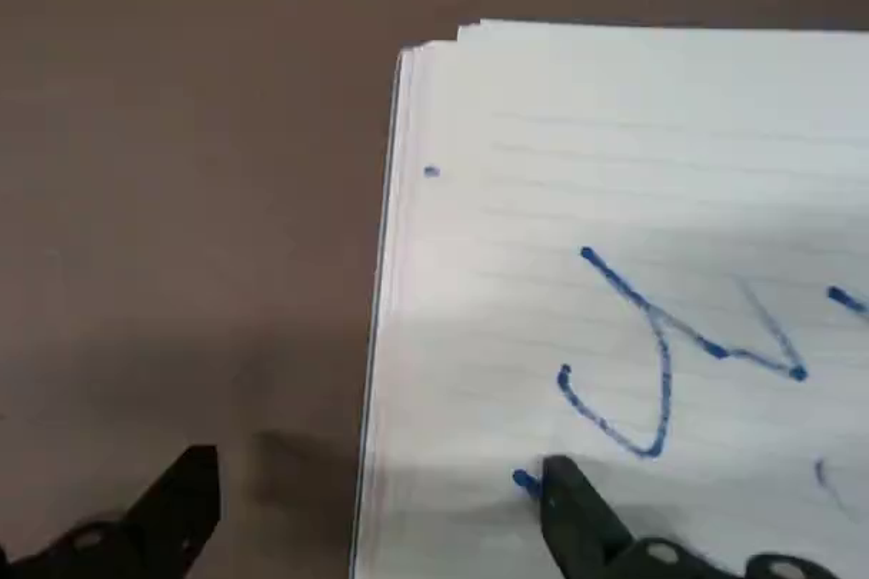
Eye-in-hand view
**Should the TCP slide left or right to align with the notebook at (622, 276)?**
For the notebook at (622, 276), it's right.

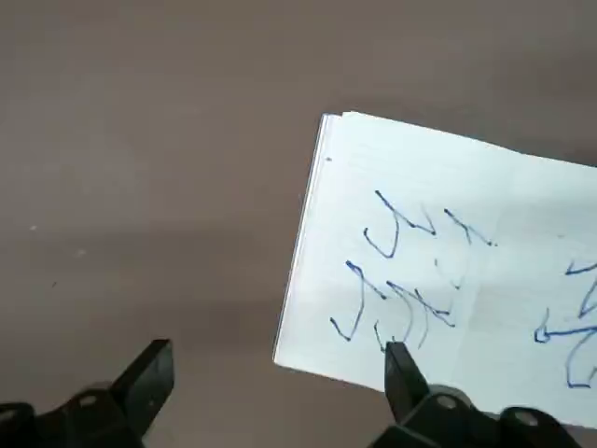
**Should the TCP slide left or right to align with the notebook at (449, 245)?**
For the notebook at (449, 245), it's right.

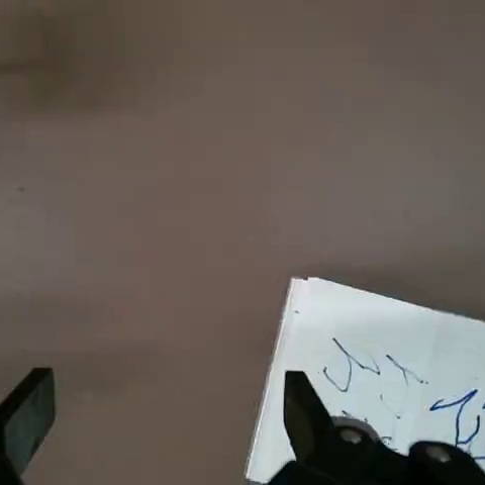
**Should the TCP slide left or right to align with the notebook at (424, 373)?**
For the notebook at (424, 373), it's right.

